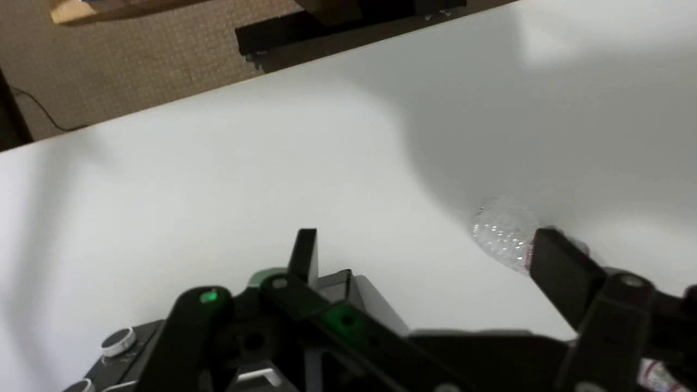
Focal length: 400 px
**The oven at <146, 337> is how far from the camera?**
53.4 centimetres

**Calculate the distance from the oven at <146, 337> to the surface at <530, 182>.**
53.7 centimetres

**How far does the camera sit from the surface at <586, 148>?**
47.4 centimetres

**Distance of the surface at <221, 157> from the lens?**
52.9 centimetres

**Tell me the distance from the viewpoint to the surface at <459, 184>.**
50.2 centimetres

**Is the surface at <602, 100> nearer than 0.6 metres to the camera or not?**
yes

